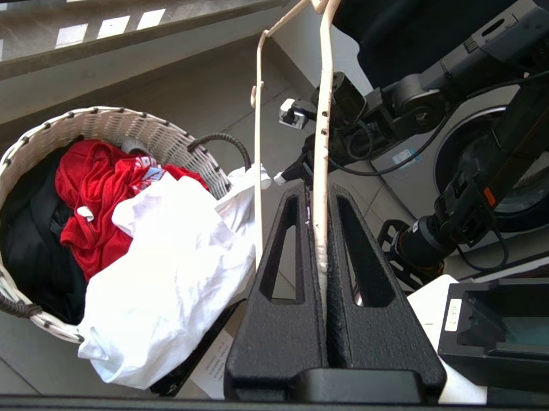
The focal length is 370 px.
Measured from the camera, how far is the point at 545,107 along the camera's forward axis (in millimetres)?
498

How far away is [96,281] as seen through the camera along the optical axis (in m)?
0.489

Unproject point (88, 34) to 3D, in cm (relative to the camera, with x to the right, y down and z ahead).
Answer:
(-36.3, -33.4, 73.0)

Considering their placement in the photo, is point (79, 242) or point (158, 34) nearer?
point (79, 242)

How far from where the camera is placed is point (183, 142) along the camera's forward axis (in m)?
0.693

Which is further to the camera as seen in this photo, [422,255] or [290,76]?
[290,76]

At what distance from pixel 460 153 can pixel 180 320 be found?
51.16 inches

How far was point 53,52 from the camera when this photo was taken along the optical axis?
67.1 cm

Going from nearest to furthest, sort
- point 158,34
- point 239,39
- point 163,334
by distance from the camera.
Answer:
point 163,334 < point 158,34 < point 239,39

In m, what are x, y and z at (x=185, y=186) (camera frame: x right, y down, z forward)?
(-0.140, -0.029, 0.586)

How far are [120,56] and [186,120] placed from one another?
30.7 centimetres

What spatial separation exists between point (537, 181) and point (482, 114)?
13.26 inches

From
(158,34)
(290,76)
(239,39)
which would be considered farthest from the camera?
(290,76)

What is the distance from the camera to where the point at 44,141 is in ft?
1.836

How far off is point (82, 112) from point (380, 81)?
61.6 cm

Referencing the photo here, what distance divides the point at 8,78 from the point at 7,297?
0.450m

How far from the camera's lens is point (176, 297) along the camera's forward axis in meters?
0.494

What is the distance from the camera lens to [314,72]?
1541 millimetres

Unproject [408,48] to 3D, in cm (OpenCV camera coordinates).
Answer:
(28.3, -33.1, 77.8)

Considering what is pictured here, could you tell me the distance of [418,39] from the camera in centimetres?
76.0

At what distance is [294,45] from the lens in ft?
5.008

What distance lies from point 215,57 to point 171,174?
2.765ft
